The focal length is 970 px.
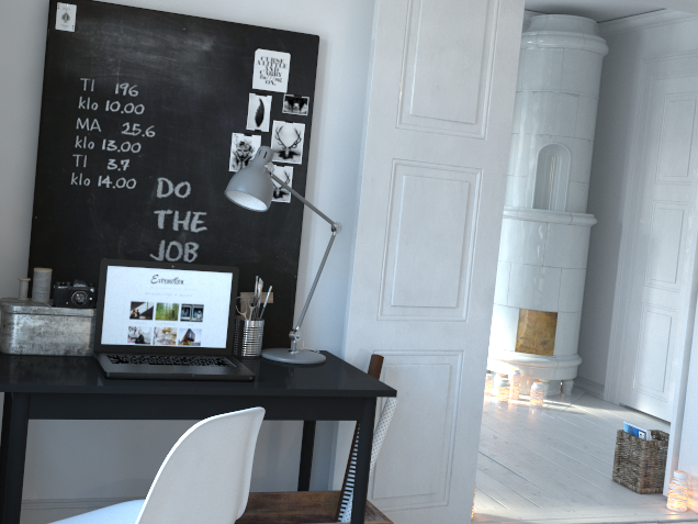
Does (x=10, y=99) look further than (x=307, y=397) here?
Yes

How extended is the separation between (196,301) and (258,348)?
0.99ft

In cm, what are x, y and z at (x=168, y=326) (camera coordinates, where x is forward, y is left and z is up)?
(313, 58, -21)

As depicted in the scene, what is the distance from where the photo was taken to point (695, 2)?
13.9ft

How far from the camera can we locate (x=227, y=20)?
3.48m

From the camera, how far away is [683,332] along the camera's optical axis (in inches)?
186

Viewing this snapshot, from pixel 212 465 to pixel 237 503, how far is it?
0.72ft

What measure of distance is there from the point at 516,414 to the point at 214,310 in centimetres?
365

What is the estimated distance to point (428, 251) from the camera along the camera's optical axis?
372 centimetres

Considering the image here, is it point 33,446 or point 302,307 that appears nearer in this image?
point 33,446

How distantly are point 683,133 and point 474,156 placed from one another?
3.32 meters

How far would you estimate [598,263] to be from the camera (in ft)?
24.4

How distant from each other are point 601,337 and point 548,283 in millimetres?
773

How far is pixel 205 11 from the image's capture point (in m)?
3.45

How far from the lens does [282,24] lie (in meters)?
3.55

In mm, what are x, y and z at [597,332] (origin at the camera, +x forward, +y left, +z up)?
(7394, -1883, -531)

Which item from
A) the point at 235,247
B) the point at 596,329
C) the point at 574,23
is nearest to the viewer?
the point at 235,247

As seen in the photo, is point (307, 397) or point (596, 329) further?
point (596, 329)

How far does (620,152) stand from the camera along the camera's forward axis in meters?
7.25

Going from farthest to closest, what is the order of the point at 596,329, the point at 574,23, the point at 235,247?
the point at 596,329 → the point at 574,23 → the point at 235,247

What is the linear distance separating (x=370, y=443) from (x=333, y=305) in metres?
0.81

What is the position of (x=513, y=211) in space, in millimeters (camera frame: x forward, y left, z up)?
(6944, -1171, 361)

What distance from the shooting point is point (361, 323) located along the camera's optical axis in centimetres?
361
